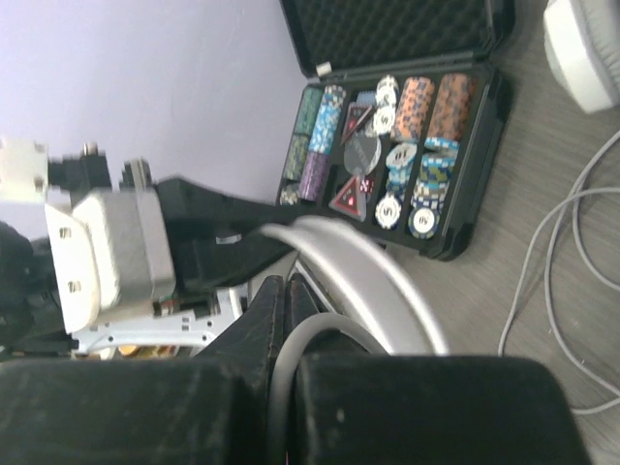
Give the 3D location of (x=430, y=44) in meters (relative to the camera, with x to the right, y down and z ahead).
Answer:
(0.138, -0.216, 0.487)

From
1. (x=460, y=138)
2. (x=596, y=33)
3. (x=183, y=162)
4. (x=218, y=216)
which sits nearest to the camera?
(x=218, y=216)

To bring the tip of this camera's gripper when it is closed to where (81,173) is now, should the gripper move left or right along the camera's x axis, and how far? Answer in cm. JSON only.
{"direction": "left", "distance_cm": 7.2}

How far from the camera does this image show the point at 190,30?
24.27 inches

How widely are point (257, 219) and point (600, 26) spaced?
0.287 m

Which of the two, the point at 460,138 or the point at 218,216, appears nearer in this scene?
the point at 218,216

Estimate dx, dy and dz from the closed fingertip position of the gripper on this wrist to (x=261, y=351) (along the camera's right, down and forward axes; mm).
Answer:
(-1, 4, -67)

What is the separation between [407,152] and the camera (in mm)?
490

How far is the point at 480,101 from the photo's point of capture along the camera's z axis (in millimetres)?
428

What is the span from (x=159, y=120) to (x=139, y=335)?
0.357 m

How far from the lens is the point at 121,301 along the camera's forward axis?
14.2cm

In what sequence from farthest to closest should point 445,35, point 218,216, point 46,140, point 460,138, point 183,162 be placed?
point 183,162
point 46,140
point 445,35
point 460,138
point 218,216

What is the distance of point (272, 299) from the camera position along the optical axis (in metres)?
0.118

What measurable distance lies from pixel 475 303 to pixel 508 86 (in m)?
0.230

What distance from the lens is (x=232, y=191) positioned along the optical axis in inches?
31.91

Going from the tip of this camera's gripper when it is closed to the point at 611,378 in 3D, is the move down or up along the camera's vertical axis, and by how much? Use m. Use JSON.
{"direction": "down", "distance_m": 0.101}

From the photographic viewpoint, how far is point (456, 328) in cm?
46.6

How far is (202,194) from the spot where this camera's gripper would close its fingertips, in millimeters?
92

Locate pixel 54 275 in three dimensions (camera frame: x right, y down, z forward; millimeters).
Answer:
(-137, 23, 218)

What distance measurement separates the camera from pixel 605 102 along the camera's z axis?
0.331m

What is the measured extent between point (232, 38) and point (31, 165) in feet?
1.918

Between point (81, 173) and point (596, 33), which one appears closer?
point (81, 173)

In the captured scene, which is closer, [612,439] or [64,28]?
[612,439]

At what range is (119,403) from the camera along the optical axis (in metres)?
0.031

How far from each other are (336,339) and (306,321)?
1.3cm

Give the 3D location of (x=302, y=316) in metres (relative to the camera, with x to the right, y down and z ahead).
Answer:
(-0.002, 0.021, 0.104)

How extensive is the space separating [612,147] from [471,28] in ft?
0.596
